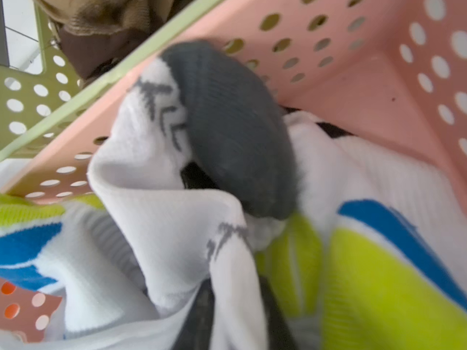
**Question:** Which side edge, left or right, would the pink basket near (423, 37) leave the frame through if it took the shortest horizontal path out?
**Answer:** right

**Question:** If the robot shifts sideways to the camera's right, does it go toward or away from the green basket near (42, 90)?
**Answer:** away from

